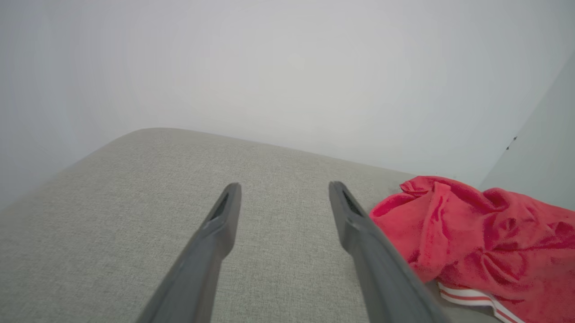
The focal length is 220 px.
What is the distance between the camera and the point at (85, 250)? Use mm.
Somewhere near 214 mm.
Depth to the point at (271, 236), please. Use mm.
I'd say 261 mm.
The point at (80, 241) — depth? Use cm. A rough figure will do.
Somewhere near 22 cm.
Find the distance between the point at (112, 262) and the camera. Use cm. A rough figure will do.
The point at (112, 262) sits about 21 cm away.
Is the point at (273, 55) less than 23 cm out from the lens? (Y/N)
N.
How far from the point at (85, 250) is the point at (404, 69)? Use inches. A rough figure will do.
Around 28 in, point to point.
